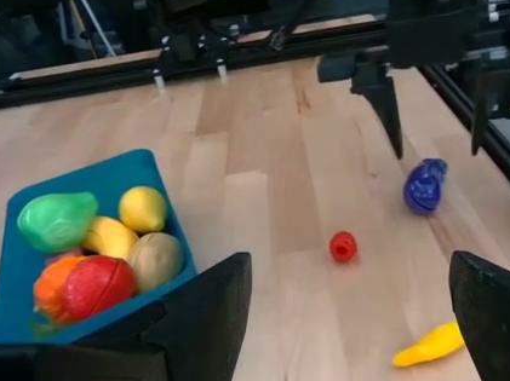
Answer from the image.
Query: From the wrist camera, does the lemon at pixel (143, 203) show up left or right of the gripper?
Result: Left
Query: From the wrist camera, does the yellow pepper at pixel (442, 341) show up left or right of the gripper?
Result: Right
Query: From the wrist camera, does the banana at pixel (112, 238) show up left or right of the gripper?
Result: Left
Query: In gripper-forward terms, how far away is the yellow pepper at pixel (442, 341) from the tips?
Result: Around 10.6 cm
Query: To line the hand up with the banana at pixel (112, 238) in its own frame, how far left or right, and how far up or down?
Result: Left by 17.5 cm; down by 8.2 cm
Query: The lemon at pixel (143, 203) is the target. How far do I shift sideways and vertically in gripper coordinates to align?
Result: Left by 15.8 cm; down by 6.1 cm
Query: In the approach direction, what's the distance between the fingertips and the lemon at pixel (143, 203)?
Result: Around 23.2 cm
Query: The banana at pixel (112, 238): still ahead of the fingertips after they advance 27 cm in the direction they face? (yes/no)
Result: No
